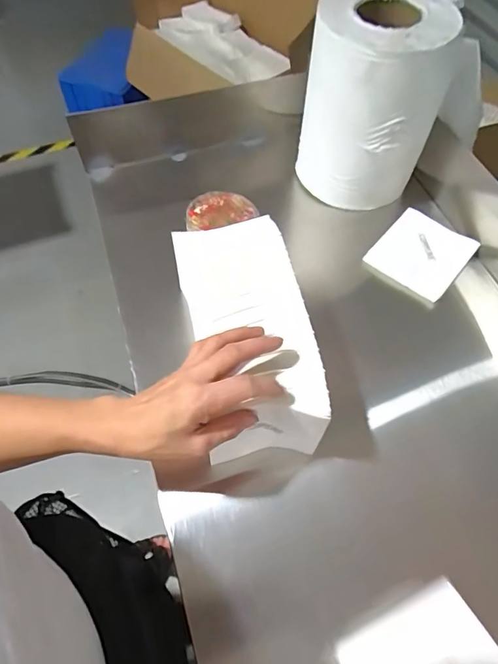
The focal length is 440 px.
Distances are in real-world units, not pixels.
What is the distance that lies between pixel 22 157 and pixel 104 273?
3.181 feet

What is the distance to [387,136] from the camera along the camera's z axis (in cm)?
56.7

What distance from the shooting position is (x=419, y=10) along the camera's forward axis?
0.525 metres

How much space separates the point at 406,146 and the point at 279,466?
1.503ft

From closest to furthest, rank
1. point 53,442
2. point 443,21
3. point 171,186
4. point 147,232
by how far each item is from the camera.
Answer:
point 53,442
point 443,21
point 171,186
point 147,232

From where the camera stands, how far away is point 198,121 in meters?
0.701

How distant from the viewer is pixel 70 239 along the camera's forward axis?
67.35 inches

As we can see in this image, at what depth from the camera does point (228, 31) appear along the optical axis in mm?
1876

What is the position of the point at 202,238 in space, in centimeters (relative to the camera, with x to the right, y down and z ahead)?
(-5.3, -10.6, 50.0)

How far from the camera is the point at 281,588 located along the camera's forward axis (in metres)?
0.818

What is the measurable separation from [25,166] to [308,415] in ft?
7.361

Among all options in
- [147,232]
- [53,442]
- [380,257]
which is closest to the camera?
[53,442]

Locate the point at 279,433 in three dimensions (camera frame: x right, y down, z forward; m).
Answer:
(0.031, 0.102, 0.443)

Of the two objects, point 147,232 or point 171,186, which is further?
point 147,232

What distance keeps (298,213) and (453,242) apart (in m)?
0.244

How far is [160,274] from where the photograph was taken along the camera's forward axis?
3.976 feet

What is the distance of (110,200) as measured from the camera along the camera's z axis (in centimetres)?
76.2

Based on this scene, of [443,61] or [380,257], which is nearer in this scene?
[443,61]

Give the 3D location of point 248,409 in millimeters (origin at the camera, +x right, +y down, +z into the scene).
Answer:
(-1, 68, 385)

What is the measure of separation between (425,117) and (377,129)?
2.54 inches

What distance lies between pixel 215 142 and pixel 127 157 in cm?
14.7

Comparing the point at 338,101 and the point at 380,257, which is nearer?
the point at 338,101

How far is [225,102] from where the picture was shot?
0.692 metres
